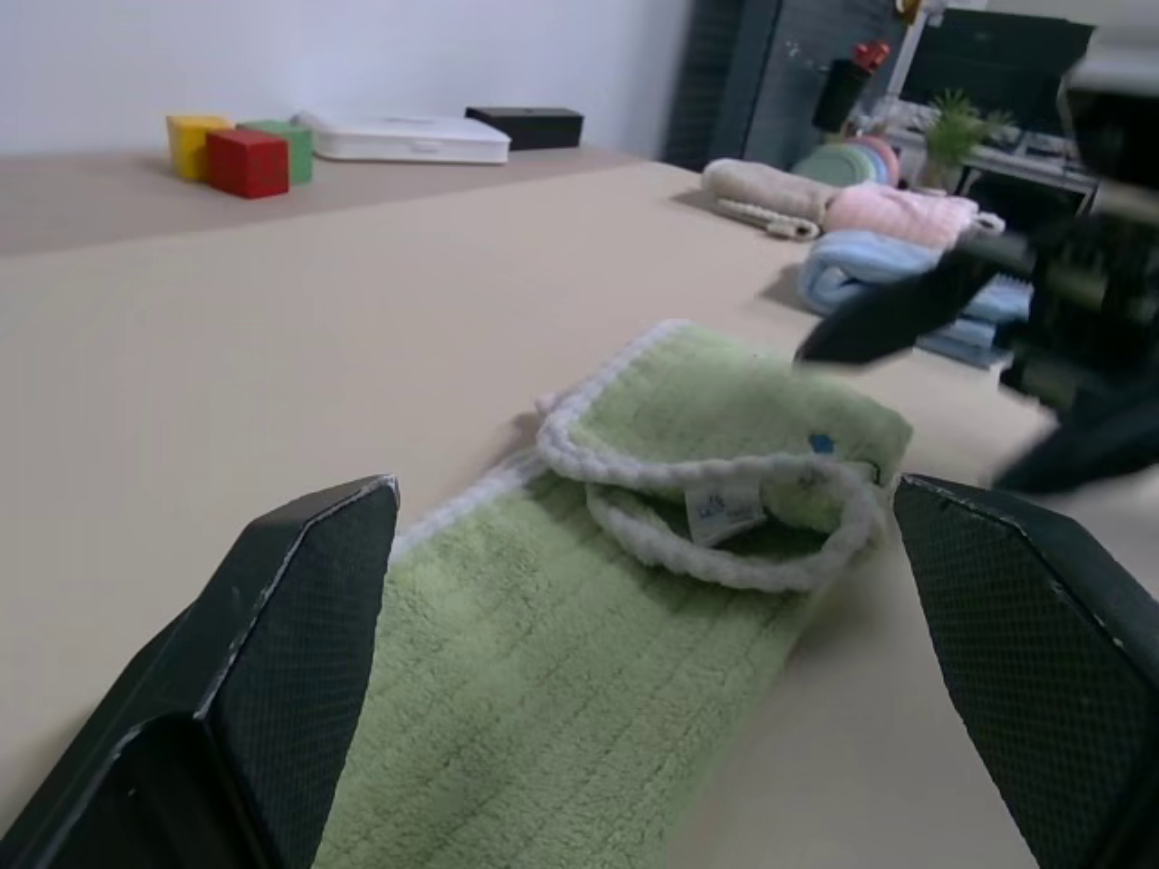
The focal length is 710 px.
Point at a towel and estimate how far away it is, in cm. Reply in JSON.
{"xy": [757, 194], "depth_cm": 70.6}
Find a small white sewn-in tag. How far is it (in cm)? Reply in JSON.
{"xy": [721, 507], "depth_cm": 22.7}
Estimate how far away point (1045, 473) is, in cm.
17.7
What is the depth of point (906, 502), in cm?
9.9
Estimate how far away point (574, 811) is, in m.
0.15
